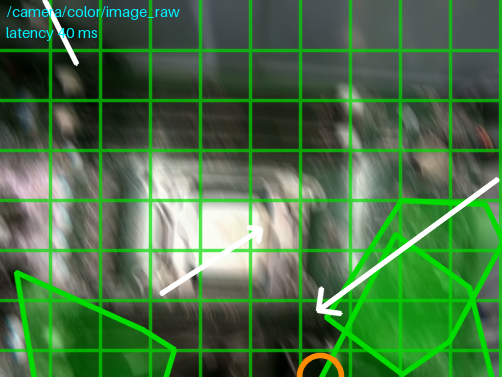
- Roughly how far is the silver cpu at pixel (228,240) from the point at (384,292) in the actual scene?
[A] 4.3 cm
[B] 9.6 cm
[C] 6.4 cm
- B
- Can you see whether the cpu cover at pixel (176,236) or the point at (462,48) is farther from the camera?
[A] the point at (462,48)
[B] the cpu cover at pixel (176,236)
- B
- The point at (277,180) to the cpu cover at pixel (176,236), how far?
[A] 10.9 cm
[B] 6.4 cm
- B
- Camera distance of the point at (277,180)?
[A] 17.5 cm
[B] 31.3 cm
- A
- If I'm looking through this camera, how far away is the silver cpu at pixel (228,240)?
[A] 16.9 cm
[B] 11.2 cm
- A
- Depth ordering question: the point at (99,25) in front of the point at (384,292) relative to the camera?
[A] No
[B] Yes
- B
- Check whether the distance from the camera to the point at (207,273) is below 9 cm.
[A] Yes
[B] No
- B
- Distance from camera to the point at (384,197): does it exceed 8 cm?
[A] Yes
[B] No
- A
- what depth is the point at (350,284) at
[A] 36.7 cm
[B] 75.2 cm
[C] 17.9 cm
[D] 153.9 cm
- C
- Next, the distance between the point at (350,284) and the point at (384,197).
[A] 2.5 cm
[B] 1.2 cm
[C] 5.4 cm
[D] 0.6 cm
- C
